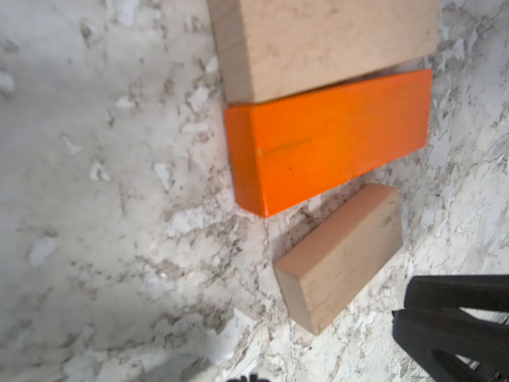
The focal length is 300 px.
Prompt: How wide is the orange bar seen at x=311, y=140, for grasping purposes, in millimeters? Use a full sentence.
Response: The orange bar seen at x=311, y=140 has a width of 29 millimeters.

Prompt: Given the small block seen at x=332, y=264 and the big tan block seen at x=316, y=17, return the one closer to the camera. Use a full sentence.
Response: Of the small block seen at x=332, y=264 and the big tan block seen at x=316, y=17, nearest the camera position is the big tan block.

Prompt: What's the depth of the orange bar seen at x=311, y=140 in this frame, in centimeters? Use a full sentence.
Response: Seen from the camera, the orange bar seen at x=311, y=140 lies at a depth of 8.9 centimeters.

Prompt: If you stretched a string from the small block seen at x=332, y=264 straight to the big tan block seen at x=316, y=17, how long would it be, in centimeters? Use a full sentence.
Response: The actual distance between the small block seen at x=332, y=264 and the big tan block seen at x=316, y=17 is close to 7.2 centimeters.

